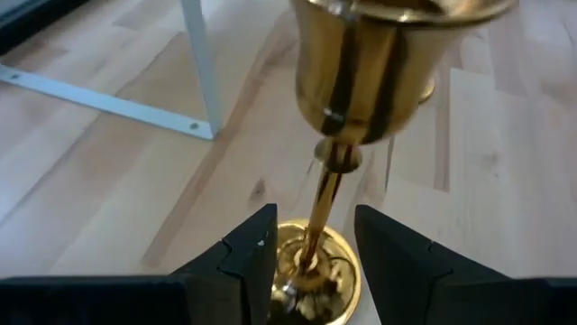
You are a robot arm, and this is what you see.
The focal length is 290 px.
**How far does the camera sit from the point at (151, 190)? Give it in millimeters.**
Somewhere near 197 millimeters.

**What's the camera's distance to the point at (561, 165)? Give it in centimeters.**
22.7 centimeters from the camera.

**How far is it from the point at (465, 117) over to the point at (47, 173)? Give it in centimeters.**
Roughly 33.0 centimeters.

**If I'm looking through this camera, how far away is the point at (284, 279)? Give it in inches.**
Its depth is about 6.1 inches.

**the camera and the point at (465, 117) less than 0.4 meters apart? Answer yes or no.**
Yes.

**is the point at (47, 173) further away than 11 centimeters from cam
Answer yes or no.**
Yes.

